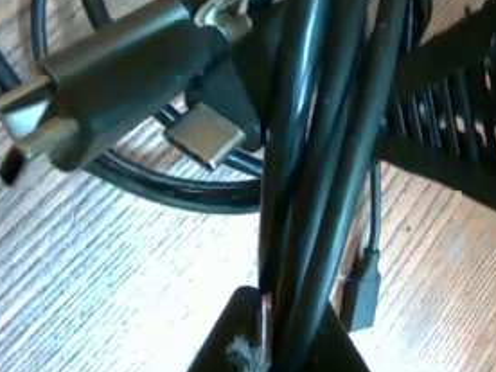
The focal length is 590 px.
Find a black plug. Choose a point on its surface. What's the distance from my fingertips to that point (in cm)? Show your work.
Where the fingertips would meet: pixel (285, 319), depth ≈ 9.5 cm
Black plug: pixel (363, 283), depth ≈ 23.8 cm
Forward = object depth - fingertip depth = 23.8 - 9.5 = 14.3 cm
Right of the fingertips ≈ 3.1 cm
Down from the fingertips ≈ 3.6 cm
Distance = sqrt(forward^2 + right^2 + down^2) = sqrt(14.3^2 + 3.1^2 + 3.6^2) = 15.1 cm
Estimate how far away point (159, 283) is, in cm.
20.0
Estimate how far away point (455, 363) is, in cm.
30.6
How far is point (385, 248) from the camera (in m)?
0.259
